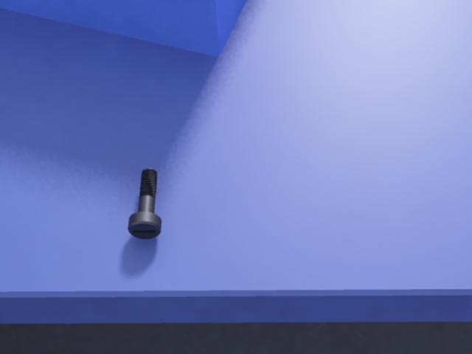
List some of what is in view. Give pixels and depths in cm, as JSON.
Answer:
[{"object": "bolt", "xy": [146, 215], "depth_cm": 35.0}]

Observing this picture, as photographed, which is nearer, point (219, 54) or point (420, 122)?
point (420, 122)

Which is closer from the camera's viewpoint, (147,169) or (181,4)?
(147,169)

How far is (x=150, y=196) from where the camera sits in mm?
362

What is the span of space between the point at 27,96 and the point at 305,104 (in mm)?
149

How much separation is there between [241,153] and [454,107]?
0.115m

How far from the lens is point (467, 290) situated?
1.120ft

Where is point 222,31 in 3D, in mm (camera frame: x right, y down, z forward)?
(-7, -79, 424)

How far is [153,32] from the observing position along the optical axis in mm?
432

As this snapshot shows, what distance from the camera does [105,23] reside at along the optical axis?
44.0 centimetres

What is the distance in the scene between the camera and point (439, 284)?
0.343 meters

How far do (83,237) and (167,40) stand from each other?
13.0 centimetres

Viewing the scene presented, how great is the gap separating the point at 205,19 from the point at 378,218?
14.0 centimetres

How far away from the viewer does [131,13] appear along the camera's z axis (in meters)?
0.426

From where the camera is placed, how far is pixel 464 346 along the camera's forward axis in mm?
1206

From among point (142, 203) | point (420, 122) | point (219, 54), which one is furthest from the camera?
point (219, 54)

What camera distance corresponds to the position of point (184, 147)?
1.288ft

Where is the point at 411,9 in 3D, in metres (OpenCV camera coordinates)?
(0.101, -0.097, 0.450)
